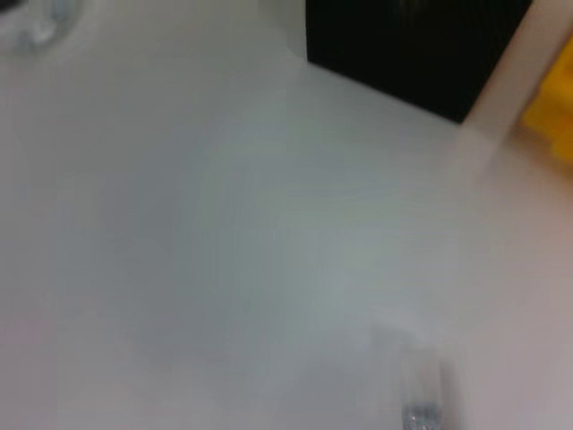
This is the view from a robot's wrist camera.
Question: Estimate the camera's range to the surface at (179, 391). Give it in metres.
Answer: About 0.207 m.

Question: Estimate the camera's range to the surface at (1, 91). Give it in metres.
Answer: About 0.240 m.

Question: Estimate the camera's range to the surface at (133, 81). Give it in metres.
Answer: About 0.238 m.

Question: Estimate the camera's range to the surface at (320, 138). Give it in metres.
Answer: About 0.228 m.

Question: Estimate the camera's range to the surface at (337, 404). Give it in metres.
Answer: About 0.203 m.

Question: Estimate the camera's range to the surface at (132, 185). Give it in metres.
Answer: About 0.227 m.

